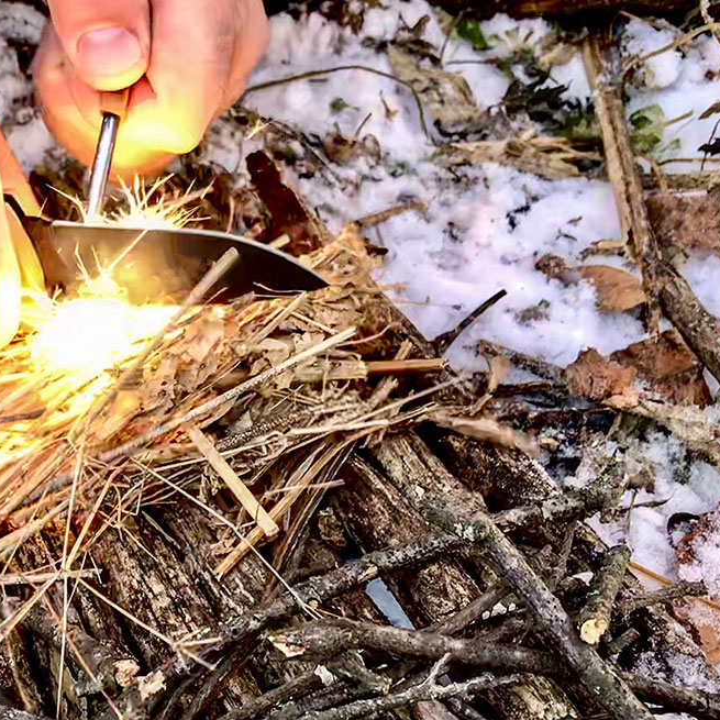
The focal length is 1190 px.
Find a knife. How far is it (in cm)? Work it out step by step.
Pixel: (159, 261)
Edge pixels: (32, 243), (327, 283)
Apparent size = √((327 − 32)² + (283 − 243)²) = 298 px
True size ≈ 10.4 cm
Depth = focal length × true size / apparent size = 1190 × 10.4 / 298 = 41.5 cm
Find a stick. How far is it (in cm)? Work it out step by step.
Pixel: (406, 645)
Edge pixels: (274, 634), (551, 658)
Apparent size = √((551 − 274)² + (658 − 634)²) = 278 px
True size ≈ 8.1 cm
Depth = focal length × true size / apparent size = 1190 × 8.1 / 278 = 34.7 cm
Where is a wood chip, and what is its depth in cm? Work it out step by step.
Pixel: (232, 480)
Edge pixels: (189, 425), (275, 535)
Apparent size = √((275 − 189)² + (535 − 425)²) = 140 px
True size ≈ 4.7 cm
Depth = focal length × true size / apparent size = 1190 × 4.7 / 140 = 40.0 cm
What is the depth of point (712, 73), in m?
0.570
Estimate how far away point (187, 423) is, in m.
0.411
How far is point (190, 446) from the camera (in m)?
0.409
